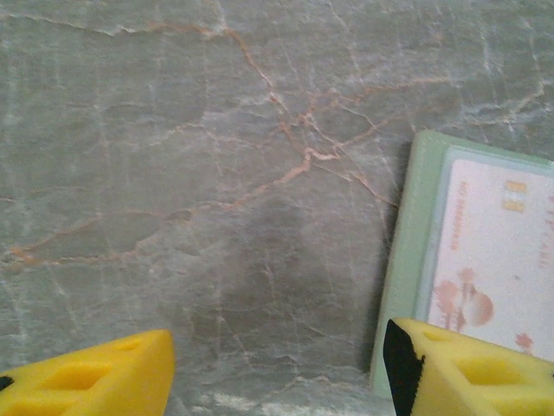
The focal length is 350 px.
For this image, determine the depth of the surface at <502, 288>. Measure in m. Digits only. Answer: 0.139
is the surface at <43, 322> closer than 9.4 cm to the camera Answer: No.
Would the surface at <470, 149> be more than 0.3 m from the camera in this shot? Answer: No.
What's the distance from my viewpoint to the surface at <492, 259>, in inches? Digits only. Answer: 5.5
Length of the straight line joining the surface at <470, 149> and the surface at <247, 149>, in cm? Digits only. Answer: 9.4
